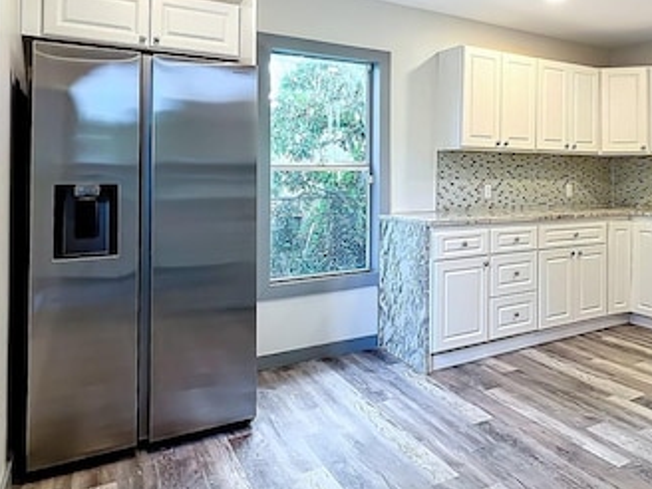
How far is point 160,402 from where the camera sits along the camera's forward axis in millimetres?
2738

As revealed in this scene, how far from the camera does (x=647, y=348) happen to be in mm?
3672

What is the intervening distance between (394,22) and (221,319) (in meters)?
2.42

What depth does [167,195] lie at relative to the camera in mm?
2632

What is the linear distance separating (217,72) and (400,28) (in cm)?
178

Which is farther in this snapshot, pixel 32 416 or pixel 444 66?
pixel 444 66

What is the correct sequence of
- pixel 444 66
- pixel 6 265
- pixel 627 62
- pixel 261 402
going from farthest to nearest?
pixel 627 62 → pixel 444 66 → pixel 261 402 → pixel 6 265

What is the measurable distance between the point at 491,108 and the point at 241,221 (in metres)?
2.13

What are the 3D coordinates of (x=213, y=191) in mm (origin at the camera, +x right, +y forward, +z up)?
(-504, 2712, 265)

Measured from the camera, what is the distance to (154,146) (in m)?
2.58

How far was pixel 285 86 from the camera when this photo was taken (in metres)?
3.63

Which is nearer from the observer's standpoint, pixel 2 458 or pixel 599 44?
pixel 2 458

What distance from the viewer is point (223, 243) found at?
277 centimetres

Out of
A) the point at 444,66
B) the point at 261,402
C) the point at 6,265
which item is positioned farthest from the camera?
the point at 444,66

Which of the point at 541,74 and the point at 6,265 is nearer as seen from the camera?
the point at 6,265

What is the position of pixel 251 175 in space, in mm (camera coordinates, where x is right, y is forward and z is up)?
(-342, 2770, 350)

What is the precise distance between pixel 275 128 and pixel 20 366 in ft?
6.11

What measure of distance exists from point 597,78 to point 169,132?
11.6 feet

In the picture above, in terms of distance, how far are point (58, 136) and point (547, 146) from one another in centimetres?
331

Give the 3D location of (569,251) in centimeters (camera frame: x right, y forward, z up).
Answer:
(183, 391, -5)

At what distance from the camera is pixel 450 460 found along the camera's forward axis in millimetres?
2431

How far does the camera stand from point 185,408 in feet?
9.15

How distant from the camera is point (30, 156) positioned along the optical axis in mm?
2401
